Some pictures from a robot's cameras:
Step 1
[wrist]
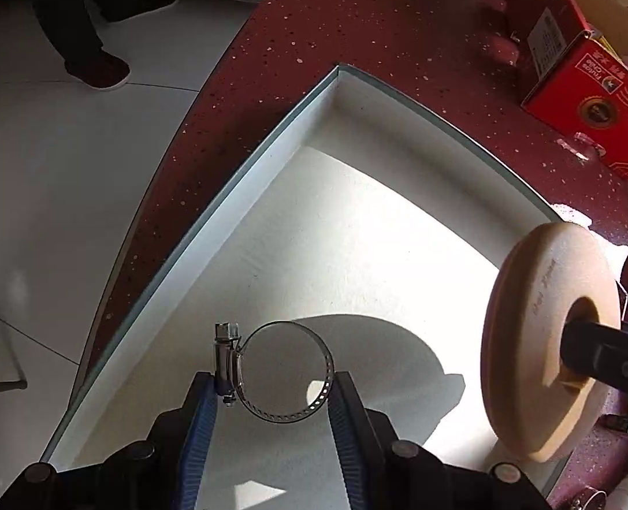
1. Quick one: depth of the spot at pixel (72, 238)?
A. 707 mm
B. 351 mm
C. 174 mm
A. 707 mm
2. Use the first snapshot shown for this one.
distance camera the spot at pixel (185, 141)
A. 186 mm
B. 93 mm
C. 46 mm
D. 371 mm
A. 186 mm
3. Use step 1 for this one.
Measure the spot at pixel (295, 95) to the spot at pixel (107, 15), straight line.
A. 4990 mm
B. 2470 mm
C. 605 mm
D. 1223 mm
D. 1223 mm
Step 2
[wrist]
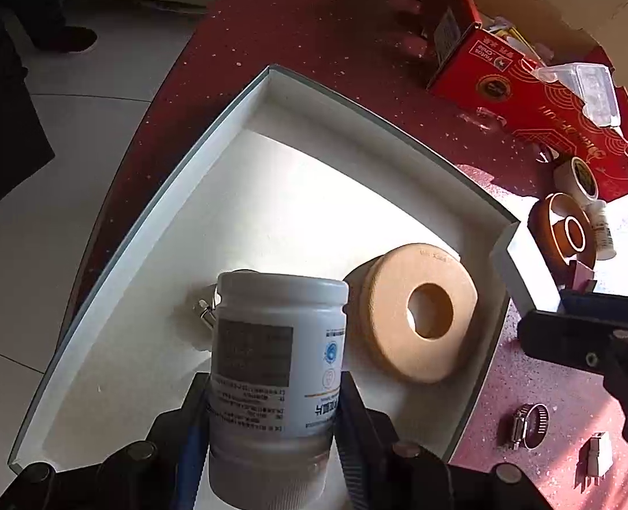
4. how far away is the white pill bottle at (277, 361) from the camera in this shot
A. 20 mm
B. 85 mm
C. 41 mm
B. 85 mm
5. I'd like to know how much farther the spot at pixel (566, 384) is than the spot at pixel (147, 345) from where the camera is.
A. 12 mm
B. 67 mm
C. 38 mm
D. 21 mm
B. 67 mm
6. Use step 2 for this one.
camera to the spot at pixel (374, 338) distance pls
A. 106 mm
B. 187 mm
B. 187 mm
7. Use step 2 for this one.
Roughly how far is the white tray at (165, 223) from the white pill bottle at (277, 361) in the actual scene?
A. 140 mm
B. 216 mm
A. 140 mm
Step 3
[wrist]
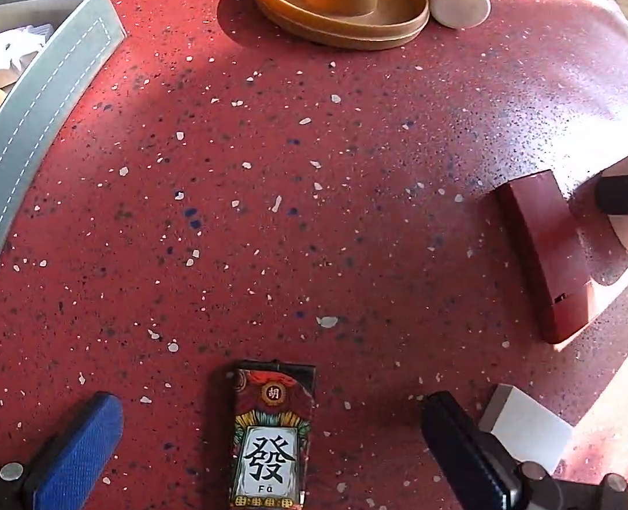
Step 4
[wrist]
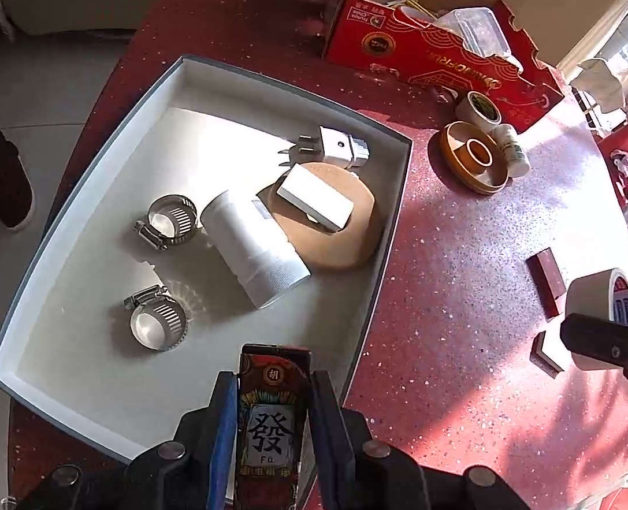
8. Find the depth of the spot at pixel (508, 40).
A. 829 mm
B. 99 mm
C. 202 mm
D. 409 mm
D. 409 mm
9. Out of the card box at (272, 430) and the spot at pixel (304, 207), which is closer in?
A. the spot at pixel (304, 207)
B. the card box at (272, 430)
B. the card box at (272, 430)
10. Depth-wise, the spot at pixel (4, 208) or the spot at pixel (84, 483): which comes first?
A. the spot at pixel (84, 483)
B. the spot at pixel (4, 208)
A. the spot at pixel (84, 483)
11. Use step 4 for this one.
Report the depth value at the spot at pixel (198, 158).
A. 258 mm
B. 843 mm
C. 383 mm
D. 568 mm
A. 258 mm
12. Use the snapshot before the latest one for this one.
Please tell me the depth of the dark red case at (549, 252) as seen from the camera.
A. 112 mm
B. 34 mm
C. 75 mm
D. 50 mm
A. 112 mm
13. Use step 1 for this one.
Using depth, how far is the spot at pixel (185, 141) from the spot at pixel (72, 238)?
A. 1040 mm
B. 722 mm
B. 722 mm
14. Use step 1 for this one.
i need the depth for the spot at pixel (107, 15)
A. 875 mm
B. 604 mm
A. 875 mm
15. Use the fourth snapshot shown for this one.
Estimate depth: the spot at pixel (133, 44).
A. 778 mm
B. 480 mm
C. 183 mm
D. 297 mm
D. 297 mm
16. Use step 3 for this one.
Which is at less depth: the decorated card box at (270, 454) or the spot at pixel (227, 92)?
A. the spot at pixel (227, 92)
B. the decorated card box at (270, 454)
B. the decorated card box at (270, 454)
